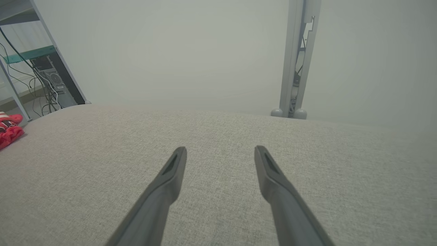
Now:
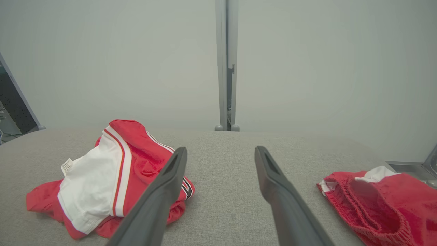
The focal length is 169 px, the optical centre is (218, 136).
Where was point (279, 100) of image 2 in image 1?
[380, 75]
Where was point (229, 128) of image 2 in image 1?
[292, 113]
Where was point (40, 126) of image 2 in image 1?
[86, 101]
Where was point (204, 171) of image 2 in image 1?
hidden
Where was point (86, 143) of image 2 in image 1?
[106, 125]
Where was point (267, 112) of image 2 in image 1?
[356, 93]
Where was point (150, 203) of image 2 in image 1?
on the gripper
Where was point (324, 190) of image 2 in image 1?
out of view
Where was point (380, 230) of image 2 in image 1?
out of view
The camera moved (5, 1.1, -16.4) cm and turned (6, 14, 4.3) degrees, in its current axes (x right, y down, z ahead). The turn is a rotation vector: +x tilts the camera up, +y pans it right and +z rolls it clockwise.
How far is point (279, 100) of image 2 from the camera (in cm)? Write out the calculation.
In image 1: (380, 75)
Lens distortion: too large to triangulate
Depth by eye ≈ 70.1 cm
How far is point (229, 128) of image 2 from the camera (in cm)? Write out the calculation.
In image 1: (292, 113)
Lens distortion: small
With the camera's turn undone = (292, 113) rotated by (-6, -14, -4.3) degrees = (245, 128)
Disparity in x = 245 - 229 = 16 px
Pixels from centre = 245 - 218 = 27 px
Depth = (focal length * move right - pixels from centre * move ahead) / disparity = (169 * 5 - 27 * (-16.4)) / 16 = (845 - (-442.8)) / 16 = 1287.8 / 16 = 80.5 cm
